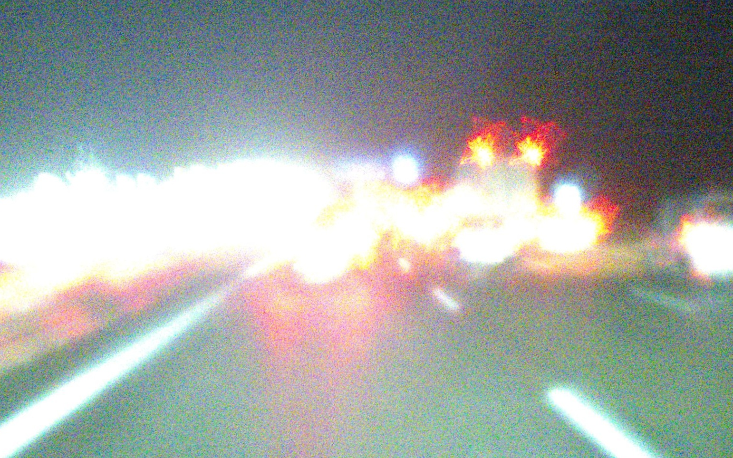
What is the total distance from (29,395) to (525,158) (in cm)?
6079

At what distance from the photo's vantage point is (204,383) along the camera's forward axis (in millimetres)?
14272

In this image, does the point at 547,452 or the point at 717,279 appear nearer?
the point at 547,452

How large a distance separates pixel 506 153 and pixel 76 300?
4593 centimetres

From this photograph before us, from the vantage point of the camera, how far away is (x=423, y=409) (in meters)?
12.9

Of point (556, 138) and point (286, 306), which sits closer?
point (286, 306)

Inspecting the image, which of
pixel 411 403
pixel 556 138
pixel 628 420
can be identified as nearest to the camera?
pixel 628 420

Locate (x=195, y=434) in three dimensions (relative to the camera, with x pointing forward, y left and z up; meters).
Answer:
(11.22, 1.18, -1.41)

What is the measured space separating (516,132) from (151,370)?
58346mm

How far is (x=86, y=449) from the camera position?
34.4ft

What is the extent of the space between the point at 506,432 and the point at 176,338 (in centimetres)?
848

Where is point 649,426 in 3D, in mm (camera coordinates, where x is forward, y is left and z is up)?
(12064, -2096, -1456)

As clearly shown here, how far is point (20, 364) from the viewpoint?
50.4 ft

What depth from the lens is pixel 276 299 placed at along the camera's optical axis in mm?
29035

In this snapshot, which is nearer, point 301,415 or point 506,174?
point 301,415

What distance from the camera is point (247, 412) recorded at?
12.6 m

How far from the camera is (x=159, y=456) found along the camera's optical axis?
10241 mm

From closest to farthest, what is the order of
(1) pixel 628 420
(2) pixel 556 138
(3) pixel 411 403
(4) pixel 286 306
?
(1) pixel 628 420
(3) pixel 411 403
(4) pixel 286 306
(2) pixel 556 138

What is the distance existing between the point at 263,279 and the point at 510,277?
12299mm

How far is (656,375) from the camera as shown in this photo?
15.5 meters

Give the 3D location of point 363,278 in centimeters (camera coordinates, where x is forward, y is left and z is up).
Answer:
(2906, 5, -87)

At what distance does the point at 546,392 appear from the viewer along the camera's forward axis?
45.5 feet

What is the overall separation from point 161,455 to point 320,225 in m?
18.6
